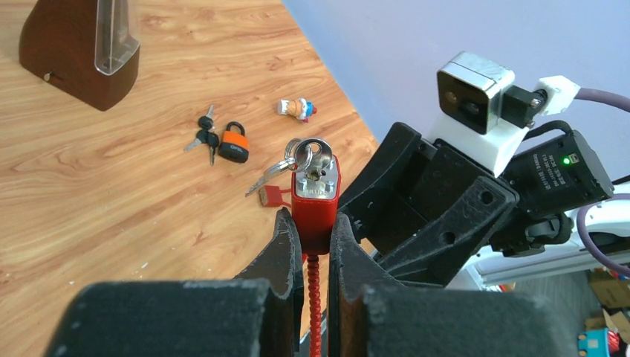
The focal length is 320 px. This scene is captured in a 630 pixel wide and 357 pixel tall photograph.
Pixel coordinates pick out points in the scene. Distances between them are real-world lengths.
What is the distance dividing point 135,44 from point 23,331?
0.343 m

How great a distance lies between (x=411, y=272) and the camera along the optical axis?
0.627 feet

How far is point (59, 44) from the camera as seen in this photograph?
0.356m

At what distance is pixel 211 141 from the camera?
1.639ft

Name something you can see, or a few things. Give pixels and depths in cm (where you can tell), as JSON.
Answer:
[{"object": "silver key", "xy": [312, 155], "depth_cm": 12.0}, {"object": "red-tagged key", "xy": [270, 195], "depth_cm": 51.4}, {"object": "red cable lock", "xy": [315, 201]}, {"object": "orange padlock", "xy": [233, 145], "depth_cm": 50.3}]

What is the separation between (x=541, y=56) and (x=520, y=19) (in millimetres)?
81

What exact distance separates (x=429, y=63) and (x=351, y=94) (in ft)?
0.719

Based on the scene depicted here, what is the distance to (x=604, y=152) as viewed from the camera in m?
0.605

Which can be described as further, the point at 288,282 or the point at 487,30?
the point at 487,30

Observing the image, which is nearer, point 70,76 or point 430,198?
point 430,198

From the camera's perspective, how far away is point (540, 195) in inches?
9.34

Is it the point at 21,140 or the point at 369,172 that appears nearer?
the point at 369,172

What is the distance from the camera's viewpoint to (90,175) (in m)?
0.385

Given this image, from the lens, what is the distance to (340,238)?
10.9cm

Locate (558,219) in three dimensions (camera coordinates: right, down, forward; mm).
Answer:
(221, 35, 296)

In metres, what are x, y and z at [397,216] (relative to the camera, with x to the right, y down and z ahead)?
(0.057, 0.026, 0.240)

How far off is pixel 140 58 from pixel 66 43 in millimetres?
143

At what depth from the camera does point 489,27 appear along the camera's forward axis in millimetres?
631
